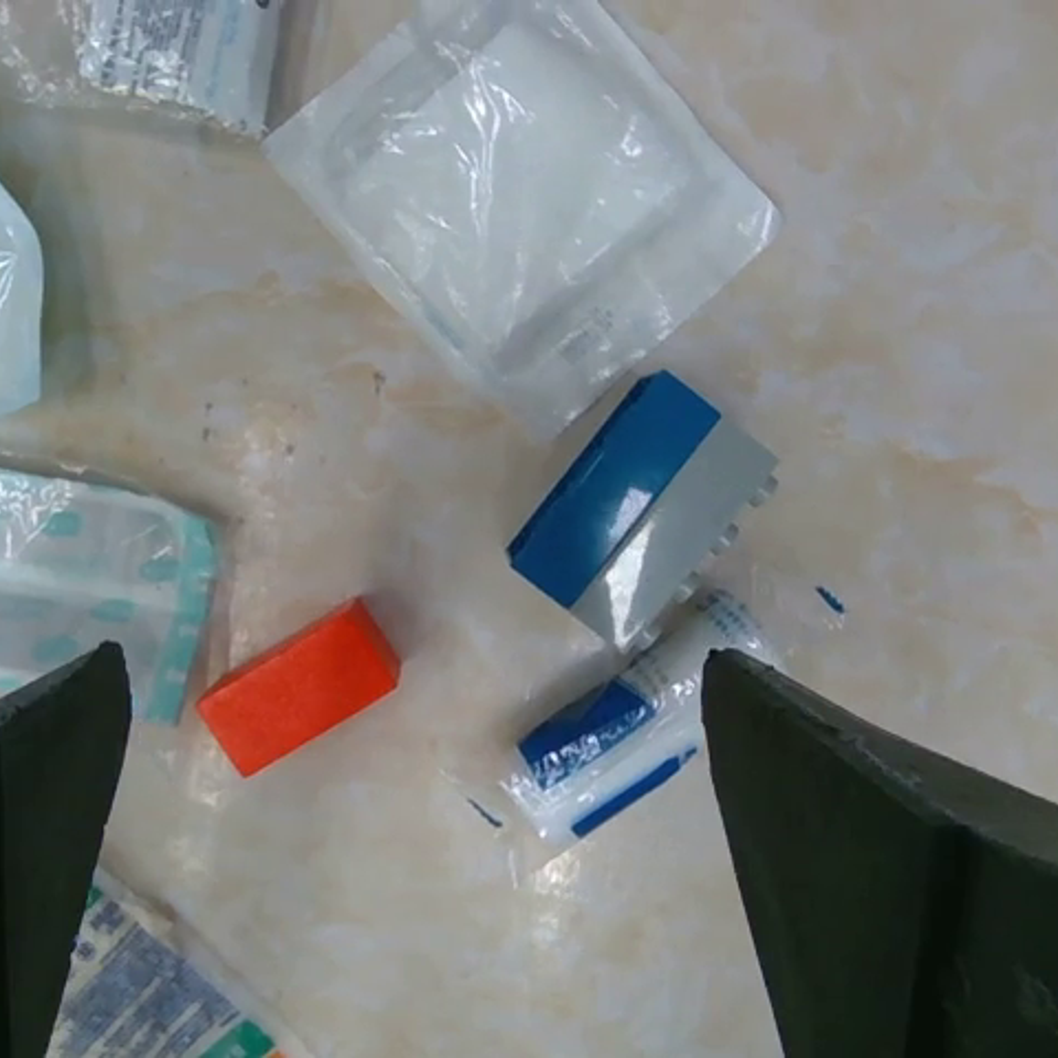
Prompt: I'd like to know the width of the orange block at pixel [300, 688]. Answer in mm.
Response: Approximately 27 millimetres.

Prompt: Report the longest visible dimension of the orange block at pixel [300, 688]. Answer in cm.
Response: Roughly 5.5 centimetres at its longest.

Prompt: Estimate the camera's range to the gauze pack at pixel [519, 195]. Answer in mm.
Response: It's about 250 millimetres away.

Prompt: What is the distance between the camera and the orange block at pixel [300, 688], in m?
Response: It's about 0.257 metres away.

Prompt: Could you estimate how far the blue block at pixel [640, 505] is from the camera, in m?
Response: 0.243 metres.

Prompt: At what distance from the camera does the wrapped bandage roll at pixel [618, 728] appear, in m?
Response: The wrapped bandage roll at pixel [618, 728] sits about 0.252 metres away.

